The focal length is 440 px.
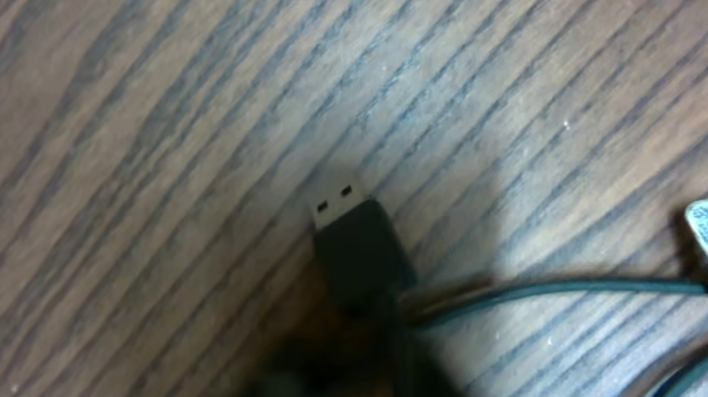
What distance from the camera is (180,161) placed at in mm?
101

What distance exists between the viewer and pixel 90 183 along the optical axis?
10.2 cm

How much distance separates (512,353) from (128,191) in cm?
9.5

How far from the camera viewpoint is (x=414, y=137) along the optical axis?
97 millimetres

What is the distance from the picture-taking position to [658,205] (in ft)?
0.30

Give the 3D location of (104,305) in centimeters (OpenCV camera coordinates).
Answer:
(-5.9, 2.5, 10.2)

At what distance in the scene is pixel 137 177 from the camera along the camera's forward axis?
0.10 meters

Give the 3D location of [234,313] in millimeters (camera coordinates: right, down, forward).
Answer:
(-27, 26, 100)

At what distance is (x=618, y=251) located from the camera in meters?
0.09

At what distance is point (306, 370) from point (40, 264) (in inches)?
2.68

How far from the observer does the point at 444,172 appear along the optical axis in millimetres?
96

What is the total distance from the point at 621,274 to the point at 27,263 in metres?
0.14

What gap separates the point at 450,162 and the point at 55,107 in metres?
0.09

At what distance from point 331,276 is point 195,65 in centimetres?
5.8

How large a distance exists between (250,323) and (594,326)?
76mm

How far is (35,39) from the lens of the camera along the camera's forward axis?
10.3 centimetres

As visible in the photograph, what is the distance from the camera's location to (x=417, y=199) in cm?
9.7

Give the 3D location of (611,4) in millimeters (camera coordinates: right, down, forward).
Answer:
(56, -42, 93)
